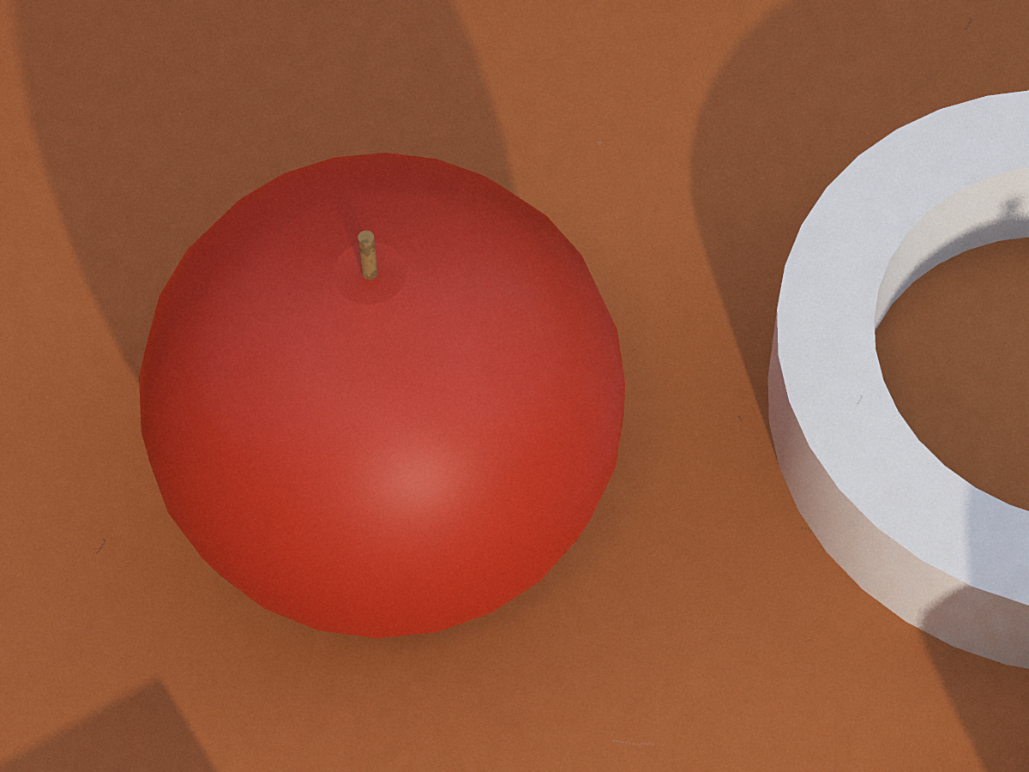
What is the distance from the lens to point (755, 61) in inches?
21.21

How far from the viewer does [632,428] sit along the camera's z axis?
495mm

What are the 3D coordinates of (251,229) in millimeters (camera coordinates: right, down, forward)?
(-43, -26, 434)

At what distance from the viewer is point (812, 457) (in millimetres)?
466

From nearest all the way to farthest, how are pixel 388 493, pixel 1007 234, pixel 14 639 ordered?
1. pixel 388 493
2. pixel 14 639
3. pixel 1007 234

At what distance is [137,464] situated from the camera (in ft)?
1.616

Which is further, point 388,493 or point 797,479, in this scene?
point 797,479

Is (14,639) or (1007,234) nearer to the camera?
(14,639)

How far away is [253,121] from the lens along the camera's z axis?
0.533m

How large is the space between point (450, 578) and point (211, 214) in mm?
123

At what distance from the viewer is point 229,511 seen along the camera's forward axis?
0.427 meters

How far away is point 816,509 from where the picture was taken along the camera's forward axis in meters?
0.476

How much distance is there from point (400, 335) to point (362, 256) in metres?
0.014

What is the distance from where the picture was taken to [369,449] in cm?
41.5

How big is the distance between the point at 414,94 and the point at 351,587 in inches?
5.55

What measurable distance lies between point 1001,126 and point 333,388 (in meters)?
0.155

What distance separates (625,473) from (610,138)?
76 millimetres

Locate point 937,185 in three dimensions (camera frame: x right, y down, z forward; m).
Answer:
(0.079, -0.037, 0.493)

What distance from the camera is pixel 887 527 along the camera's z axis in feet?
1.498

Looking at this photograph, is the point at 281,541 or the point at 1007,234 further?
the point at 1007,234

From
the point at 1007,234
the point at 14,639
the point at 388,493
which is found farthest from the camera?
the point at 1007,234

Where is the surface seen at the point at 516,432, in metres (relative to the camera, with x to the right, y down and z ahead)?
(0.000, 0.007, 0.422)
